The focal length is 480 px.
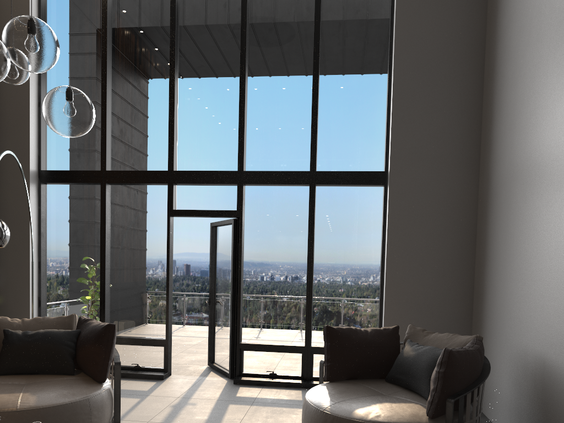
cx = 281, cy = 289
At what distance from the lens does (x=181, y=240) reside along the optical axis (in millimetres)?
23742

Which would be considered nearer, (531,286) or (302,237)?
(531,286)

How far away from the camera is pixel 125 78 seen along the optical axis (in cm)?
592

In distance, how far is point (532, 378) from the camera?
11.9 feet

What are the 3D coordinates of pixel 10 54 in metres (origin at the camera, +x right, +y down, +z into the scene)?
(-1.12, -0.97, 1.99)

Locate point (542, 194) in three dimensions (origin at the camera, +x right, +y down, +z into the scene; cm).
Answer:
(192, -71, 355)

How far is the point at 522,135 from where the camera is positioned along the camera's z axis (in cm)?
398

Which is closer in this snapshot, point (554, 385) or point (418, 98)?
point (554, 385)

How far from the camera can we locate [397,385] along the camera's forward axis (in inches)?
163

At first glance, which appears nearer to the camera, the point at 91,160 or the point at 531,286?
the point at 531,286

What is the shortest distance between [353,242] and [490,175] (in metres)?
1.62

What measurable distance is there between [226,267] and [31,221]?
2259 mm

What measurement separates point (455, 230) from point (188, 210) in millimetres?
3091

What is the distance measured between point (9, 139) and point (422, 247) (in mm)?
5074

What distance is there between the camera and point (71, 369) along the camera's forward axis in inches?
165

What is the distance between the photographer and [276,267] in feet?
19.1

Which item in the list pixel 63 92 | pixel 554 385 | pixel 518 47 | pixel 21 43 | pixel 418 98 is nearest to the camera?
pixel 21 43

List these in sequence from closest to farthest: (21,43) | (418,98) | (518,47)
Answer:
(21,43) → (518,47) → (418,98)

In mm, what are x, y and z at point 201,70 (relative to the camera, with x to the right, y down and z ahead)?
(-971, -2639, 5804)

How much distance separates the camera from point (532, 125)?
12.4 feet

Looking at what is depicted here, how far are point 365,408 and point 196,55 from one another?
15.2 ft

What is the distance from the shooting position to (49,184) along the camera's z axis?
6109 millimetres

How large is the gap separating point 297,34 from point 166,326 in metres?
3.80
